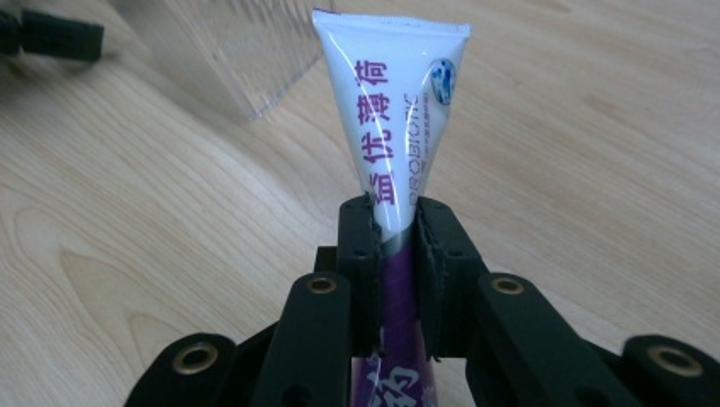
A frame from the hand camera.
### Which one is closer to the lens, the spot at pixel (561, 226) or the spot at pixel (315, 311), in this image?
The spot at pixel (315, 311).

### Which one is closer to the lens, the spot at pixel (146, 53) or the spot at pixel (347, 277), in this image?
The spot at pixel (347, 277).

### Which one is closer to the lens, the spot at pixel (481, 362) or the spot at pixel (641, 190), in this image?
The spot at pixel (481, 362).

### Please tell me the depth of the spot at pixel (505, 323) as seen from the camera.
About 5.9 centimetres.

### dist the spot at pixel (481, 362) to the spot at pixel (641, 190)?
About 15.3 centimetres.

### Measure how far the spot at pixel (315, 311) and the spot at pixel (146, 53) are from each other.
About 25.3 centimetres.

